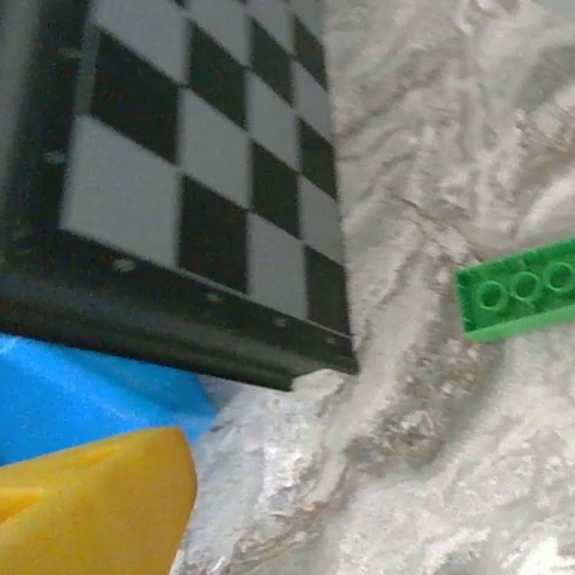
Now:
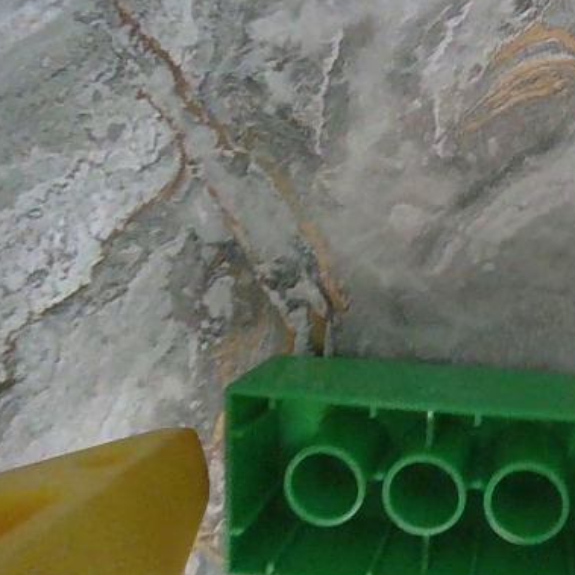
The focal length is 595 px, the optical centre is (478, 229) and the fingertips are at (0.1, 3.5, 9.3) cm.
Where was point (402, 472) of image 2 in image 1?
[518, 285]
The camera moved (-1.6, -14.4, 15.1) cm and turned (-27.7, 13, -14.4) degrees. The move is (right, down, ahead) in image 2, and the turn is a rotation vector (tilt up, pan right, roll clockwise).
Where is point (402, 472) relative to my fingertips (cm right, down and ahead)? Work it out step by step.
Same point in image 1: (518, 285)
Lens distortion: small
Without the rotation = (518, 285) rotated by (27.7, -13, 14.4) degrees = (401, -24)
Parallax in y = -24 - 472 = -496 px
Pixels from centre = -24 - 229 = -253 px
Depth = (focal length * move down - pixels from centre * move ahead) / parallax = (595 * (-14.4) - (-253) * 15.1) / (-496) = (-8568 - (-3820.3)) / (-496) = -4747.7 / (-496) = 9.6 cm
Right of the camera = (x - centre x) * depth / focal length = (402 - 478) * 9.6 / 595 = -1.2 cm
Down from the camera = (y - centre y) * depth / focal length = (472 - 229) * 9.6 / 595 = 3.9 cm
Offset = (right, down, depth) - fingertips = (-1.2, 3.9, 9.6) - (0.1, 3.5, 9.3) = (-1.3, 0.4, 0.3) cm
Between the fingers? yes
